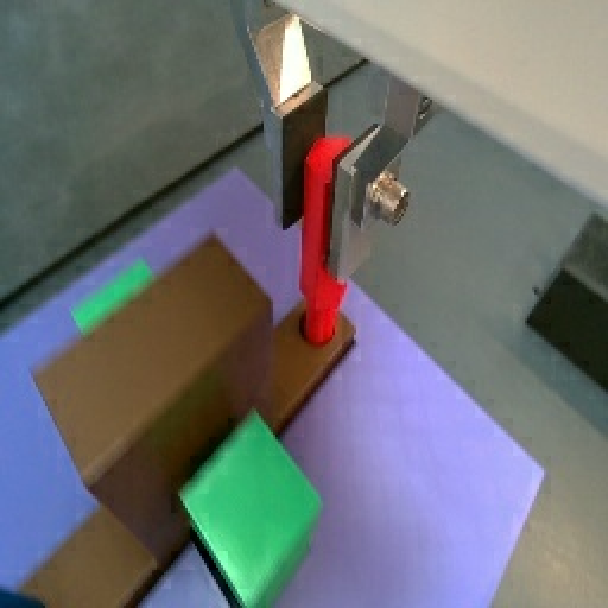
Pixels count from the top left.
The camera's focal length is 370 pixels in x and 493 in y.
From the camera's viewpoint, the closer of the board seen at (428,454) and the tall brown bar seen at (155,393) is the tall brown bar.
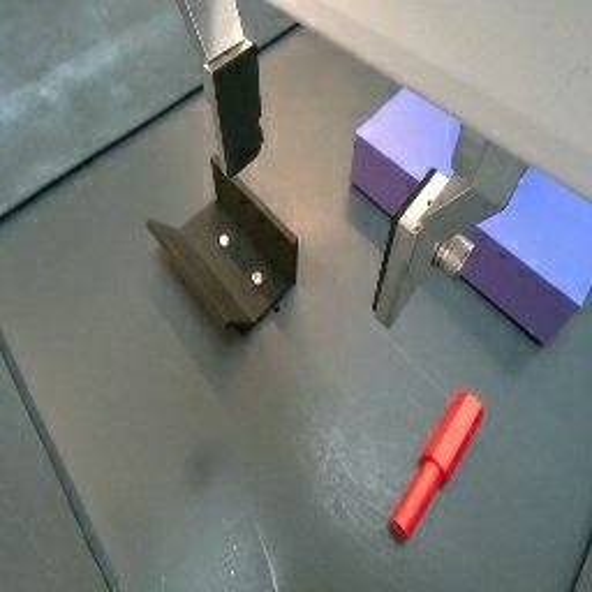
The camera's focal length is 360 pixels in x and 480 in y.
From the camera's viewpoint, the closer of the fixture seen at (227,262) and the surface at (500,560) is the surface at (500,560).
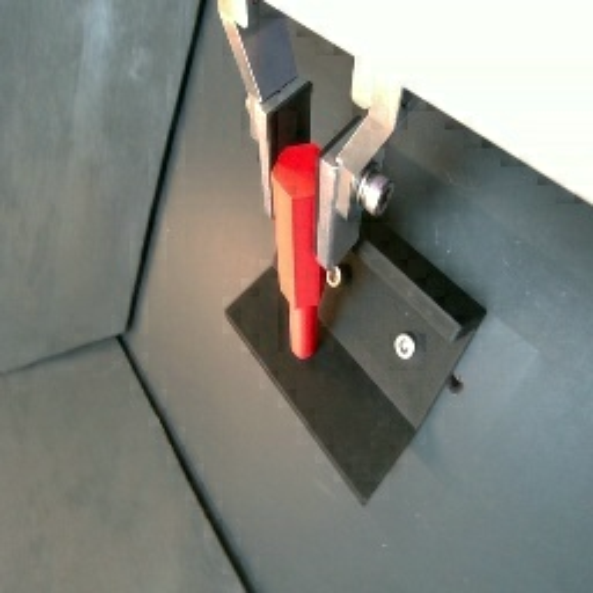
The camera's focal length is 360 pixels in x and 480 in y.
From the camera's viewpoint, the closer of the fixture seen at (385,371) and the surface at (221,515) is the fixture seen at (385,371).
